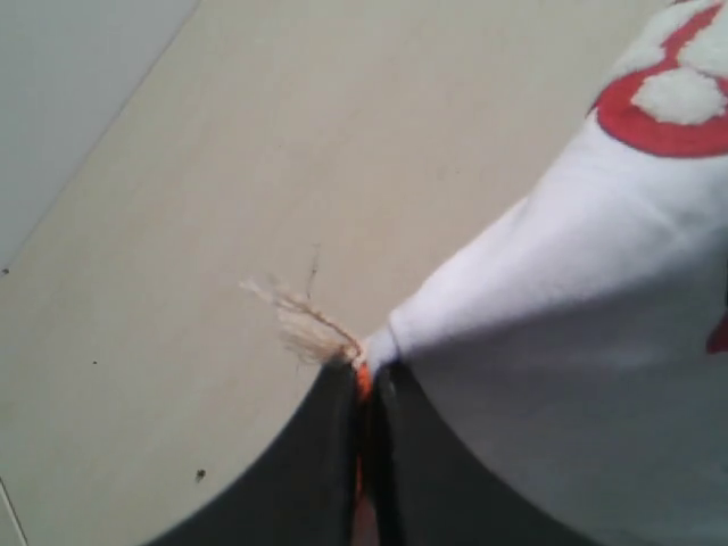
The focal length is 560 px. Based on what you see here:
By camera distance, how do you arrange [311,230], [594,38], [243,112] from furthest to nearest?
[243,112] → [311,230] → [594,38]

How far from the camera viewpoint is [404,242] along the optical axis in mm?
427

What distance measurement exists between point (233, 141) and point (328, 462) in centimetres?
50.0

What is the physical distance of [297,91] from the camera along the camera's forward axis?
0.522m

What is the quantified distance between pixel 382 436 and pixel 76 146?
0.643 meters

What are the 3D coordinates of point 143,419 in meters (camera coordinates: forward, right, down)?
(0.500, -0.193, 0.152)

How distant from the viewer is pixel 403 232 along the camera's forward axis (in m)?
0.430

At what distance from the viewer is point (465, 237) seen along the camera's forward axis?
1.332ft

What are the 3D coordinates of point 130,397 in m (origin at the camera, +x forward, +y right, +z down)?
(0.514, -0.211, 0.136)

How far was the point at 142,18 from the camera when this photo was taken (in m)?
0.596

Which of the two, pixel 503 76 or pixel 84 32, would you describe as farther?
pixel 84 32

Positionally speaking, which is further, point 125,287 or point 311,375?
point 125,287

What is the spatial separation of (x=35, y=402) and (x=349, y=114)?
0.428 metres

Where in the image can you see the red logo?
(671, 102)

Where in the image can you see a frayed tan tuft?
(297,319)

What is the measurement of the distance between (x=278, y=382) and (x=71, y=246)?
320 mm

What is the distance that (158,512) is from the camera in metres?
0.466

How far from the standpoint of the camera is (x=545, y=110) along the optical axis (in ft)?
1.325

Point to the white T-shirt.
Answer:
[592, 330]

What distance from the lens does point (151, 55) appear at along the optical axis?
2.057 ft

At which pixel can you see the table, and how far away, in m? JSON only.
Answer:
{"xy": [226, 171], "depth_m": 0.537}
